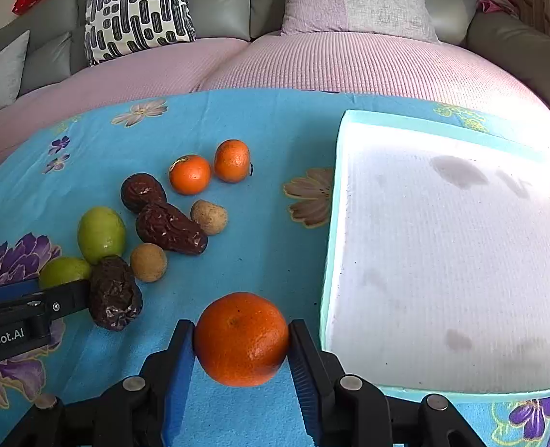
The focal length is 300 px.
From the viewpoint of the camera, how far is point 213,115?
337 millimetres

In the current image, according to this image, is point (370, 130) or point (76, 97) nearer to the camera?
point (370, 130)

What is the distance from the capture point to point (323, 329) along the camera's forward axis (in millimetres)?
123

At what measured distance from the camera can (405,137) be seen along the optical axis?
0.257 m

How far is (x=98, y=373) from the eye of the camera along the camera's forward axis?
136 mm

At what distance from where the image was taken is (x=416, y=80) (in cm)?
40.3

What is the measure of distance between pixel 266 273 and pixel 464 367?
0.133 metres

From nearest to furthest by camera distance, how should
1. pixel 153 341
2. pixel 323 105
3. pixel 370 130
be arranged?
pixel 153 341 → pixel 370 130 → pixel 323 105

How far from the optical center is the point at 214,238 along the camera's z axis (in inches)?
8.03

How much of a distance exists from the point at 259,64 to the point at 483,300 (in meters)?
0.489

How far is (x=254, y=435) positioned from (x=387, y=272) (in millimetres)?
119

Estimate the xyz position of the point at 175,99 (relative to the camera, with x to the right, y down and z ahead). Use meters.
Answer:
(-0.139, -0.186, 0.391)

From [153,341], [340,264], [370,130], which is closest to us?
[153,341]

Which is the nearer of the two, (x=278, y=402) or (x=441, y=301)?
(x=278, y=402)

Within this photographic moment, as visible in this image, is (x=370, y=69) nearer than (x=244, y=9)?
Yes

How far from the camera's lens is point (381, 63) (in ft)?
1.423

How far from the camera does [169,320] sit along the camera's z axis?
0.160 meters

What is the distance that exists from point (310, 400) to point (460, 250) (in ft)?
0.528

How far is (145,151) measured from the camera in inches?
11.76

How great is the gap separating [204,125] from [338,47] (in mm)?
371

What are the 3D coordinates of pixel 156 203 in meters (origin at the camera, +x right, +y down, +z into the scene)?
(-0.083, -0.015, 0.197)

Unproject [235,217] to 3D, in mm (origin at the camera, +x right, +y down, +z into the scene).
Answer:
(-29, -5, 218)

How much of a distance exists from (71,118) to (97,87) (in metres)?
0.196
